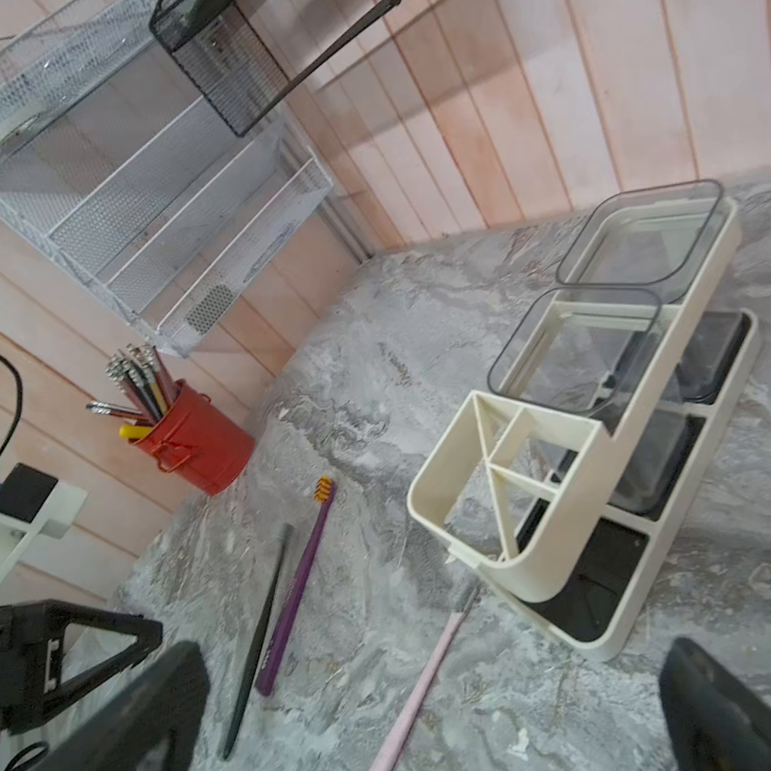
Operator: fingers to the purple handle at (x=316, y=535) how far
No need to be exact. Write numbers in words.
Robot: three hundred eighty-eight millimetres
